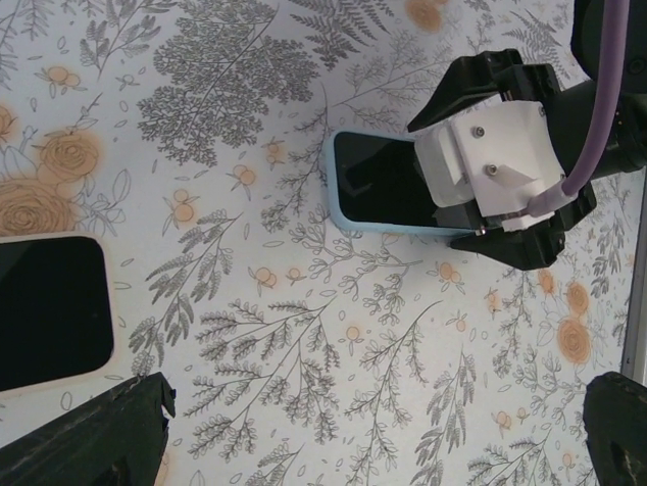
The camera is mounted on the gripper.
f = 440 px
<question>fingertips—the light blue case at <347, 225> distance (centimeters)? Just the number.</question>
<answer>21.6</answer>
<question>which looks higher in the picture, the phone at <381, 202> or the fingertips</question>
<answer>the phone at <381, 202></answer>
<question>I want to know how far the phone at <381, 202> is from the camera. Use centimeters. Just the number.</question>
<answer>31.7</answer>
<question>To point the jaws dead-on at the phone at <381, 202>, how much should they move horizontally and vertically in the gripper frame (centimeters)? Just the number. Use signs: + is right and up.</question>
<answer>(0.6, -3.8)</answer>
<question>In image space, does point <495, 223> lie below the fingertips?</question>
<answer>no</answer>
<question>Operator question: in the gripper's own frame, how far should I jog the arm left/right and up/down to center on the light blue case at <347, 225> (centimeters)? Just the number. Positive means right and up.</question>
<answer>(-1.8, -4.8)</answer>
